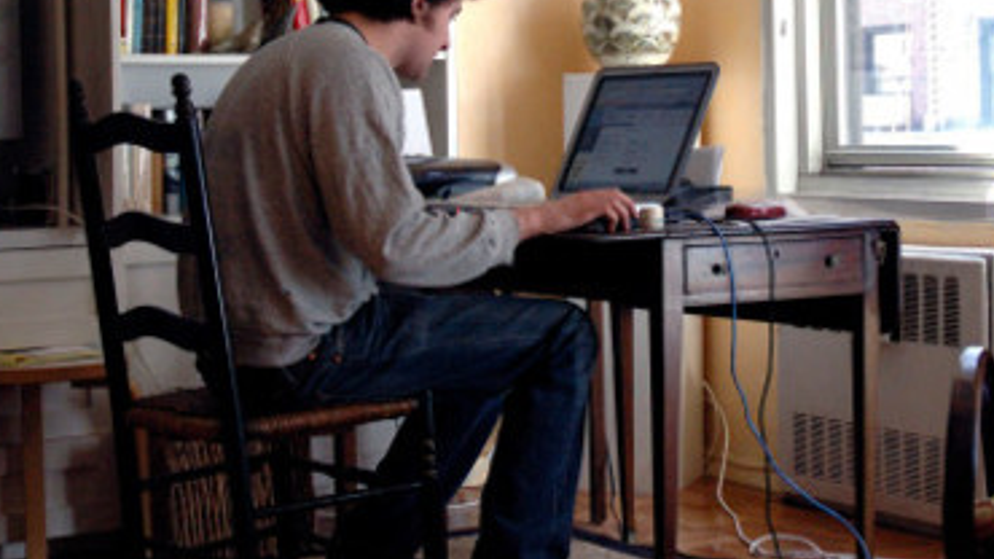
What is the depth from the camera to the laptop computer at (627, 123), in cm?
374.8
